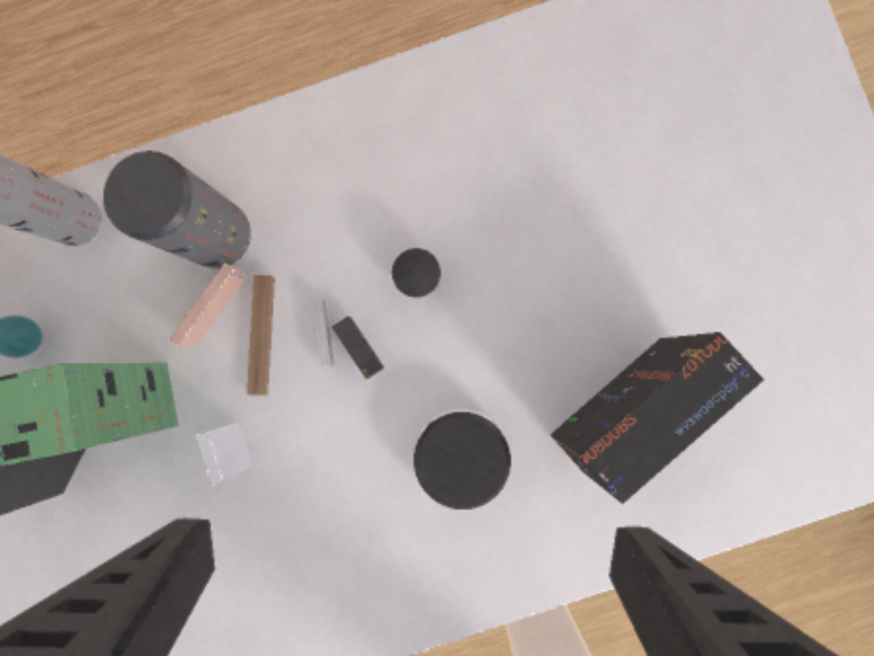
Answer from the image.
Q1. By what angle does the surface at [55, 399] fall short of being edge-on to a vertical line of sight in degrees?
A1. about 89°

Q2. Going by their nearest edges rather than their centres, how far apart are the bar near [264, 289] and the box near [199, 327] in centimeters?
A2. about 1 cm

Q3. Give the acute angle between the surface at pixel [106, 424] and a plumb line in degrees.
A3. about 0°

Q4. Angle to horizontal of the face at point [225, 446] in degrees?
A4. about 90°

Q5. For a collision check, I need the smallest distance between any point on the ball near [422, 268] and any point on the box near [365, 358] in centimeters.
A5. about 5 cm

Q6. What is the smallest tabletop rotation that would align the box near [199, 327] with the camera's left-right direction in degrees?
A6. about 54°

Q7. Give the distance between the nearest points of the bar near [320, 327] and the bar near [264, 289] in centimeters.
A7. about 4 cm

